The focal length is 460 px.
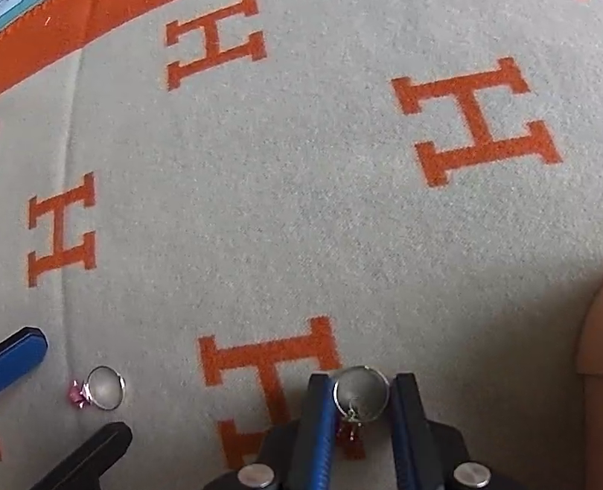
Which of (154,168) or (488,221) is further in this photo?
(154,168)

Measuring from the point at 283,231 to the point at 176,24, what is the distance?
12.4 cm

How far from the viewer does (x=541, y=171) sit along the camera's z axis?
0.13 metres

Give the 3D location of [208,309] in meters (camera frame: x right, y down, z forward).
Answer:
(-0.031, 0.021, 0.150)

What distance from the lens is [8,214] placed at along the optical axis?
0.651 feet

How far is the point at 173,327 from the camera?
15.2 cm

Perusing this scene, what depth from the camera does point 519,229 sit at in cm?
12.7

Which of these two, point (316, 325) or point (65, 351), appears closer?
point (316, 325)

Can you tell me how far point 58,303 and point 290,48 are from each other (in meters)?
0.14

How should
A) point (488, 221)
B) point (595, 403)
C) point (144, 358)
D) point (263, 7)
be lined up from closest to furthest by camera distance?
point (595, 403) → point (488, 221) → point (144, 358) → point (263, 7)

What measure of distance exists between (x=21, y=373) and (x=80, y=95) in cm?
13.3

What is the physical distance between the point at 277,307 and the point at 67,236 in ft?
0.34

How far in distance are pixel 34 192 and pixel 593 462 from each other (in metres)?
0.25

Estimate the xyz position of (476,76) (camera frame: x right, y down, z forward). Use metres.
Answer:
(0.060, -0.060, 0.144)

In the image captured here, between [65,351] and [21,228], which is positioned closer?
[65,351]

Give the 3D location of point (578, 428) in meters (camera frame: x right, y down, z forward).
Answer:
(0.079, 0.053, 0.107)

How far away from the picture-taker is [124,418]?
0.491ft

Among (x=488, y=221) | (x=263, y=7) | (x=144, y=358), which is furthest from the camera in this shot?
(x=263, y=7)

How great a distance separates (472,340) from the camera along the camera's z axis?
12.3cm

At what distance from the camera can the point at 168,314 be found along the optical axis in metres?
0.15

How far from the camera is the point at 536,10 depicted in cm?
14.4

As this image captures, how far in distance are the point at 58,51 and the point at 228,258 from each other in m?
0.18

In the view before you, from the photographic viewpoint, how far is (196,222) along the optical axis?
16.0cm
